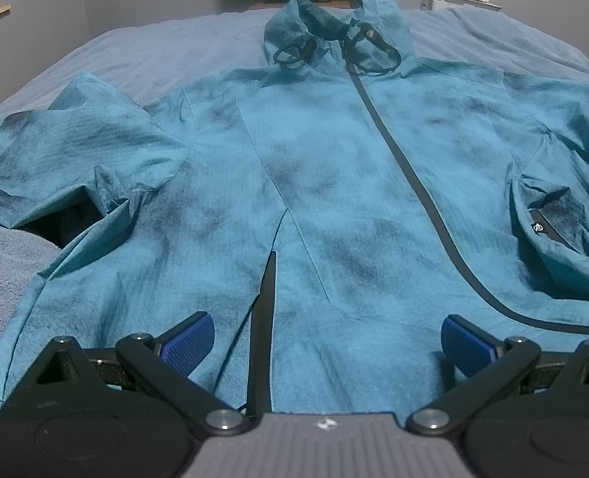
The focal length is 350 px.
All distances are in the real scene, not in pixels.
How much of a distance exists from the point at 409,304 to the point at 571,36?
237.0 centimetres

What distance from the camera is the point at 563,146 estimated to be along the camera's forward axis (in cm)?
37.7

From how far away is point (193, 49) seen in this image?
0.696 metres

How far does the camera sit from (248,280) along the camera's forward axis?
29.2 centimetres

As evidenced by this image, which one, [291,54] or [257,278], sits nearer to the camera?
[257,278]

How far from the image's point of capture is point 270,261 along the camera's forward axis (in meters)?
0.304

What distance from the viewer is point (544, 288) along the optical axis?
261 mm

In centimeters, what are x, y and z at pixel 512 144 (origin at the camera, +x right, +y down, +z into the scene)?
(30.3, -13.4, 41.7)

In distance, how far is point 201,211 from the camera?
0.348m

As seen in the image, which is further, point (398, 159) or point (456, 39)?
point (456, 39)

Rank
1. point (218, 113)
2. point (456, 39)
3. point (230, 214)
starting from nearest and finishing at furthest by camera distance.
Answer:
point (230, 214) → point (218, 113) → point (456, 39)

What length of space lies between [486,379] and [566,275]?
248mm

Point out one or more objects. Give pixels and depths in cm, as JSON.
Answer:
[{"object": "dark pocket zip", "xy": [266, 309], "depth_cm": 26.9}, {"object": "teal jacket", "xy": [327, 182], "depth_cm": 37.8}, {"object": "blue-grey bedspread", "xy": [153, 45], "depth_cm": 75.8}]

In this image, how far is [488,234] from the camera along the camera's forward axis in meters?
0.314

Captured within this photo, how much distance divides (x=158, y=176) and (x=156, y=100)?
8.81 inches

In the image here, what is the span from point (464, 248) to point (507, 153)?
188 mm

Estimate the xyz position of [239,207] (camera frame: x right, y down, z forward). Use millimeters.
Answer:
(-54, -31, 344)

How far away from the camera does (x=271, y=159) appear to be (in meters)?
0.410
